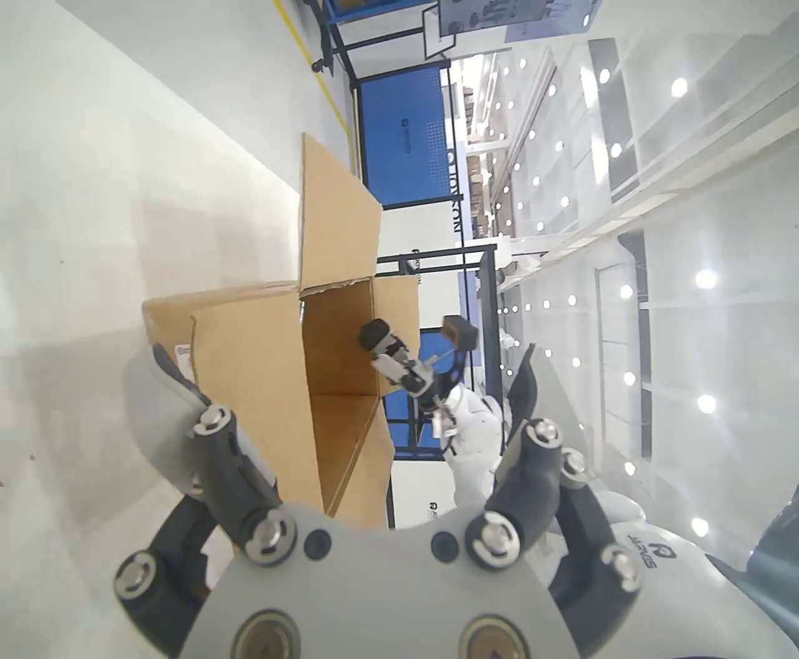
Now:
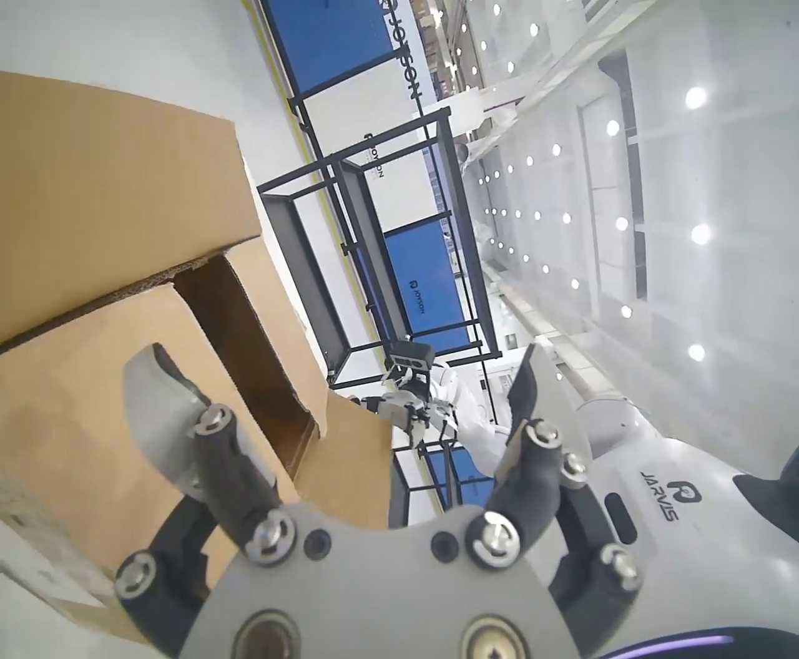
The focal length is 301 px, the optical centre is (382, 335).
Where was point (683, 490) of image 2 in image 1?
[661, 549]
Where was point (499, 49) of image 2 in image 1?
[532, 211]
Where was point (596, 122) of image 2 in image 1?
[611, 284]
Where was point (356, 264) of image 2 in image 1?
hidden
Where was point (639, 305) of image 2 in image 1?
[643, 464]
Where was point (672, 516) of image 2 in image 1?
[652, 565]
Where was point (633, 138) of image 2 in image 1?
[644, 304]
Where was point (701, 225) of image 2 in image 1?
[706, 395]
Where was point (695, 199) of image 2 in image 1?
[699, 367]
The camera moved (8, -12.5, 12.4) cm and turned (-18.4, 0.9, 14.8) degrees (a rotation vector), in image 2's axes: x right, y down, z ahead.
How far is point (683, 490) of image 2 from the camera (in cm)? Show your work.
Same point in image 1: (661, 549)
Lens distortion: too large to triangulate
Depth by eye ≈ 32.5 cm
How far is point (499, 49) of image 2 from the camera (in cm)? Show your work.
Same point in image 1: (532, 211)
Lens distortion: too large to triangulate
Depth by eye ≈ 414.5 cm
